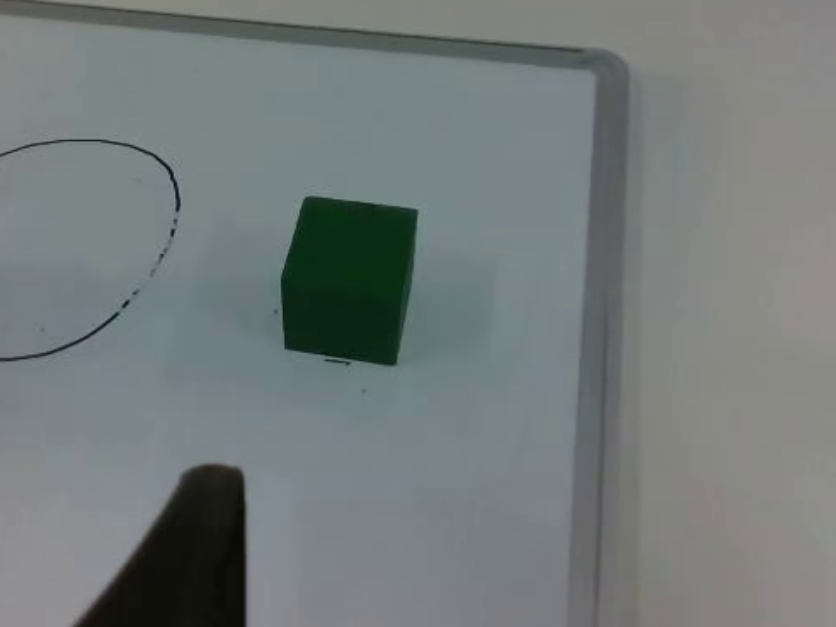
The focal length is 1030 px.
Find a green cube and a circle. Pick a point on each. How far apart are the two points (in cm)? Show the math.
Green cube: pixel (346, 281), depth ≈ 40.8 cm
Circle: pixel (58, 227), depth ≈ 50.7 cm
Offset in the image plane ≈ 13.7 cm
Depth offset = 50.7 - 40.8 = 9.9 cm
Straight-line distance = √(offset in the image plane² + depth offset²) = √(13.7² + 9.9²) = 16.9 cm
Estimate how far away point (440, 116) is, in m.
0.543
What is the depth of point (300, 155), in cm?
53.0
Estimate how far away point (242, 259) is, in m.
0.486
